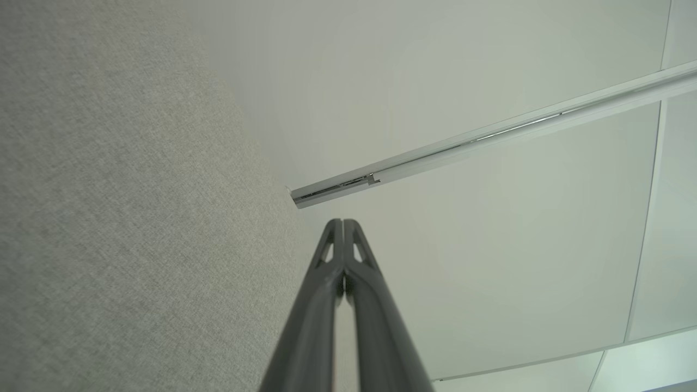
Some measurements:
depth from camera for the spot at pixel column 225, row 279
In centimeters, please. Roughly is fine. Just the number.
22

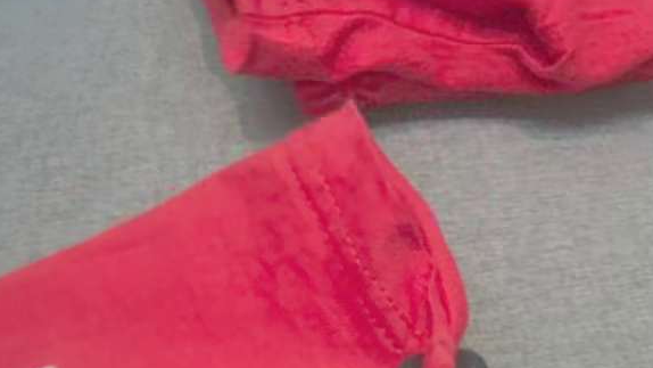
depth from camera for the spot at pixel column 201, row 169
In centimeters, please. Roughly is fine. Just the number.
17

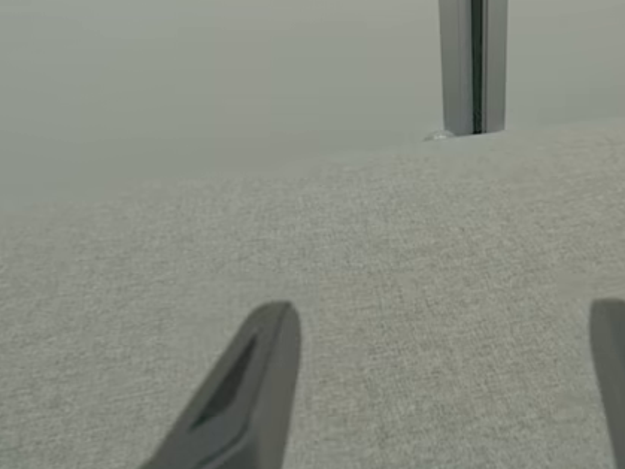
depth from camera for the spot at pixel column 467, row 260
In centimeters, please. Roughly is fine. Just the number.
27

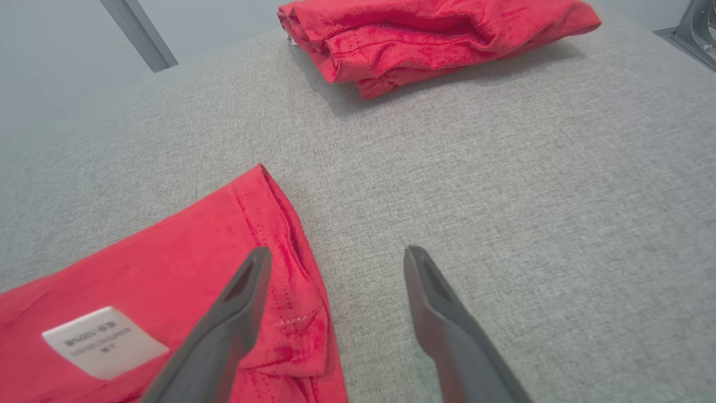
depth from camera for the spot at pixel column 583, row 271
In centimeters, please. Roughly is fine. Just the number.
13

